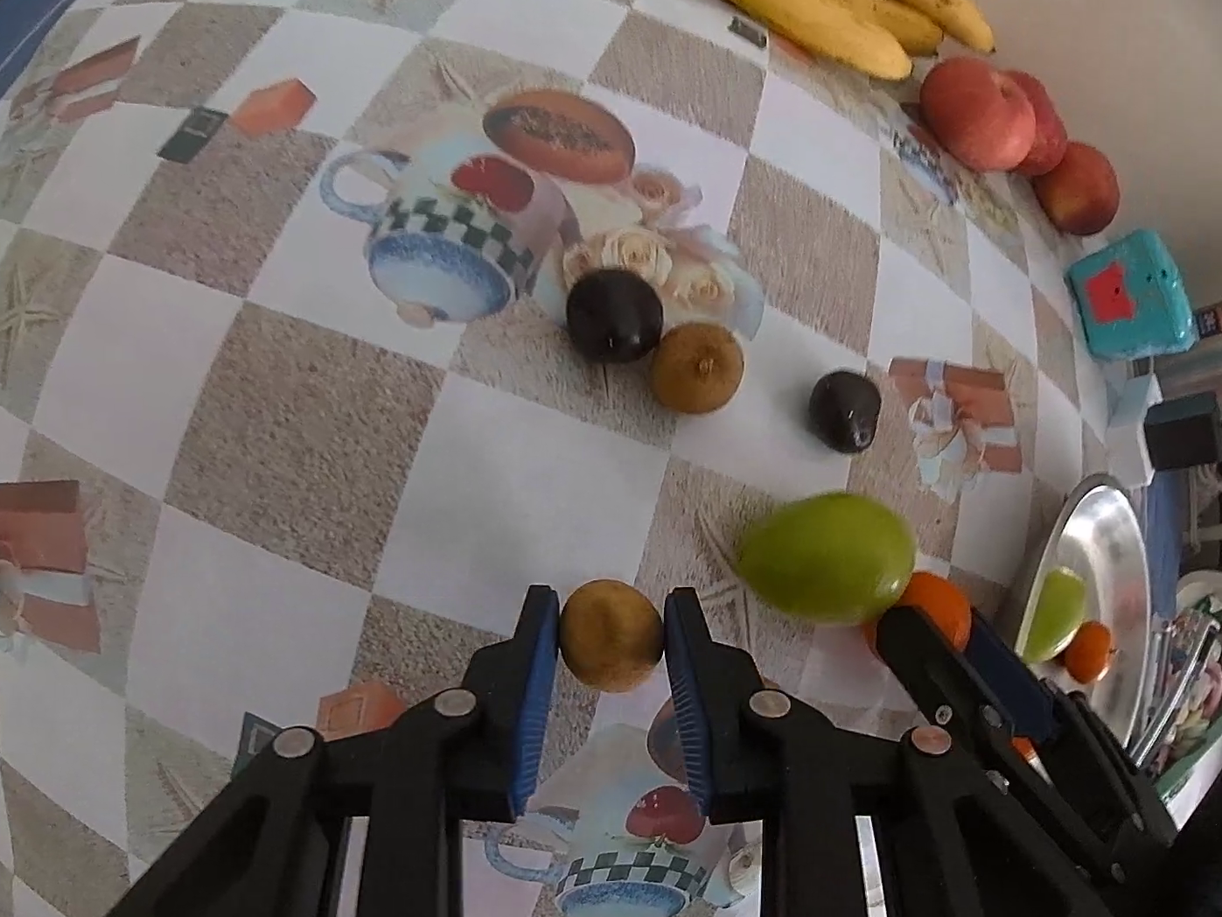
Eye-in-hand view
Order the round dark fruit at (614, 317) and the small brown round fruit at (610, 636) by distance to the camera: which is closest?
The small brown round fruit
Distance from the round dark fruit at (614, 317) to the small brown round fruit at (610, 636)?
7.7 centimeters
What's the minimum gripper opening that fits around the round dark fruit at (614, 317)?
2.6 centimeters
